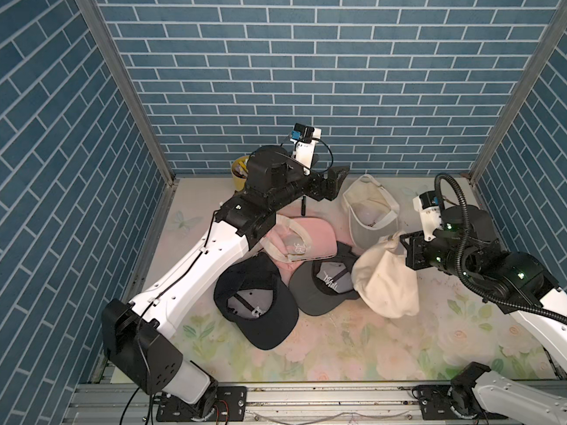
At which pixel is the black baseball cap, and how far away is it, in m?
(281, 309), 0.879 m
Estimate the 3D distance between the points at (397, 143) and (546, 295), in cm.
79.1
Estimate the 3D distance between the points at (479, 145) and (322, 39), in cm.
70.1
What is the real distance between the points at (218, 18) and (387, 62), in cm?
47.5
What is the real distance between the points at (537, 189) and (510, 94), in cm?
31.6
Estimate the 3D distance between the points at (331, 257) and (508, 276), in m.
0.54
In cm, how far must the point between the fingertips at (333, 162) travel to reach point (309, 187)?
10.7
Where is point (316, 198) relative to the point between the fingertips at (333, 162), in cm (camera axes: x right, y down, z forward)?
-4.0, 8.0, -6.2
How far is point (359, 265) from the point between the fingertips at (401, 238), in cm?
13.0
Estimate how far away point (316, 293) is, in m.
0.92
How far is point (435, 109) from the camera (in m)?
1.05
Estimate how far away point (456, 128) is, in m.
1.11
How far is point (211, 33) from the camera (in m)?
0.86
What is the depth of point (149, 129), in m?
1.08
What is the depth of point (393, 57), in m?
0.91
